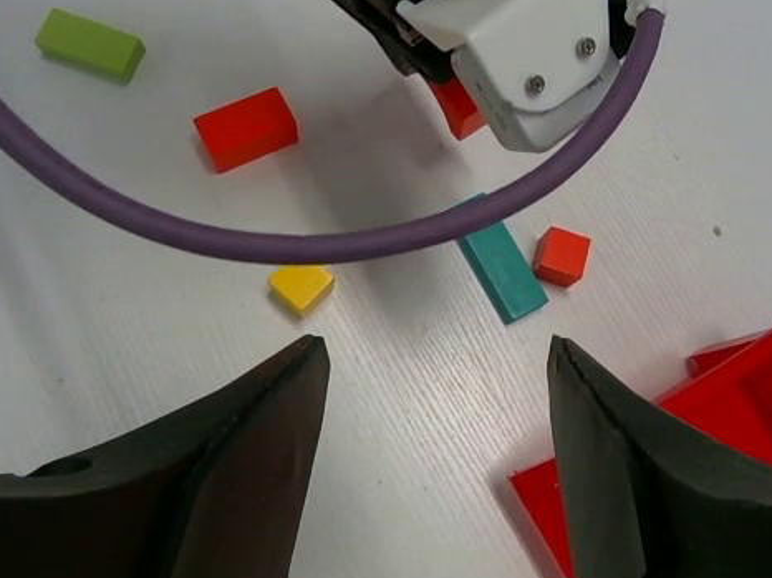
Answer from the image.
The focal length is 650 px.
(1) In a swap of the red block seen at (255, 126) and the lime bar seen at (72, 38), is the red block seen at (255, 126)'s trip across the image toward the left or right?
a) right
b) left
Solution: b) left
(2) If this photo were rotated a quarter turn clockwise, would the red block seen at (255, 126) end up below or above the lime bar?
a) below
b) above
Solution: a) below
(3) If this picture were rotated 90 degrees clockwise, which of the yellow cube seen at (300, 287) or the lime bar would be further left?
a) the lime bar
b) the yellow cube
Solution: b) the yellow cube
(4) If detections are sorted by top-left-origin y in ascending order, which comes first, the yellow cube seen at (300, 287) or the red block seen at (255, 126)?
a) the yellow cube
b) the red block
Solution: b) the red block
